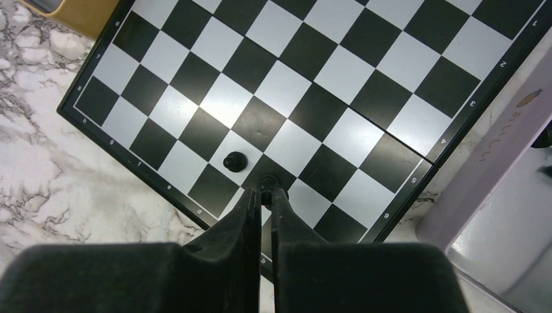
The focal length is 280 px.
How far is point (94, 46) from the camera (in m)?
0.237
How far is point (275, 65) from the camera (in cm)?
21.1
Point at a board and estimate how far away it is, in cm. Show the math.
Position in the image: (338, 72)
Endpoints: (70, 121), (473, 121)
Size in the image = 473 - 70 = 403 px
Real size ≈ 31.6 cm
Depth = focal length * real size / size in the image = 280 * 31.6 / 403 = 22.0 cm
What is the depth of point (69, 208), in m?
0.262
